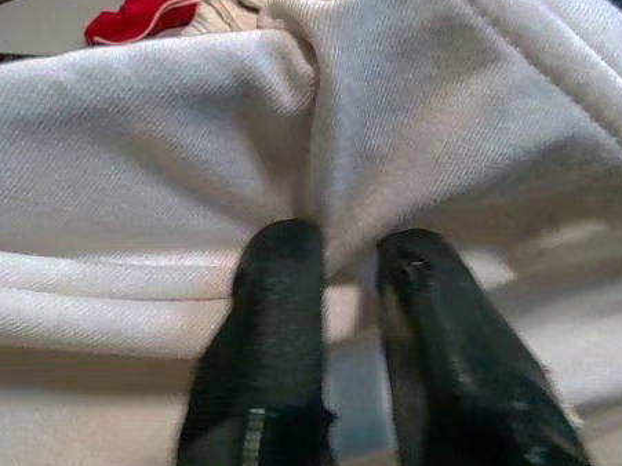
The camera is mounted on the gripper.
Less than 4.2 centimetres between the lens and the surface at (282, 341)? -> No
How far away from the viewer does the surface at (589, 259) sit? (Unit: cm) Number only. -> 11.0
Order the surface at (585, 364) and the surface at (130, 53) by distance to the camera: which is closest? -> surface at (130, 53)
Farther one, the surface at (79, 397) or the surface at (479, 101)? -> surface at (79, 397)
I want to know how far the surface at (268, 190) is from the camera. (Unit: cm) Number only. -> 10.0
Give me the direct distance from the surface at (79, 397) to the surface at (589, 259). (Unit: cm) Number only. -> 10.2
